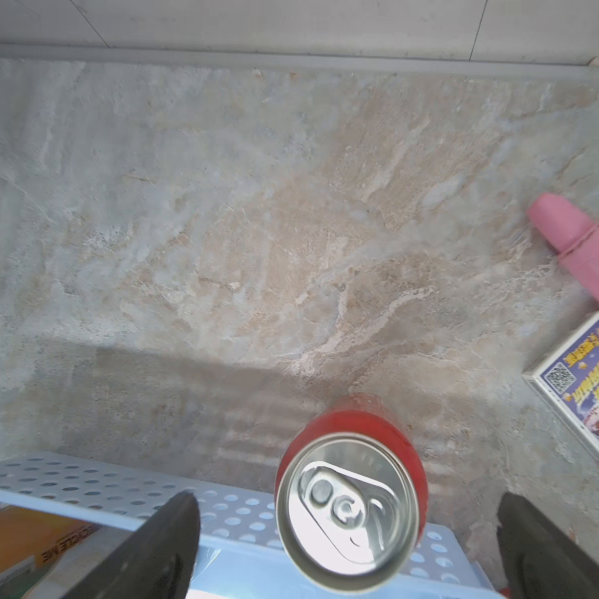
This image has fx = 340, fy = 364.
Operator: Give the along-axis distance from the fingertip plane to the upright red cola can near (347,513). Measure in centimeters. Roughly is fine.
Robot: 2 cm.
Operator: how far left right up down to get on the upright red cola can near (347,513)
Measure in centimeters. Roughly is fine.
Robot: 0 cm to the left; 3 cm down.
